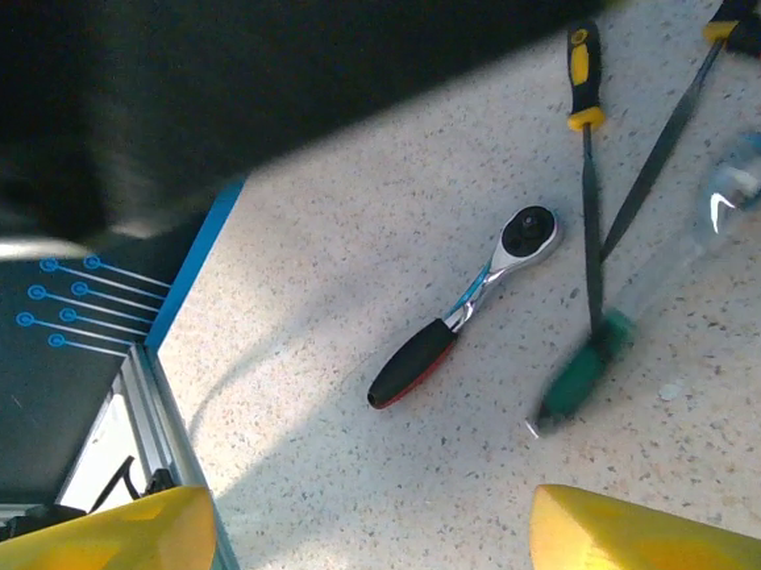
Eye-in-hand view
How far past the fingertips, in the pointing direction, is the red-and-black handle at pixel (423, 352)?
190 mm.
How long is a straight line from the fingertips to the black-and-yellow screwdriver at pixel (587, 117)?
252 mm.
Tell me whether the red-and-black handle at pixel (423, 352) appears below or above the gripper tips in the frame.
Above.
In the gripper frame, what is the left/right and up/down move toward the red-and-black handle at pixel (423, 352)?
Right by 32 mm, down by 75 mm.
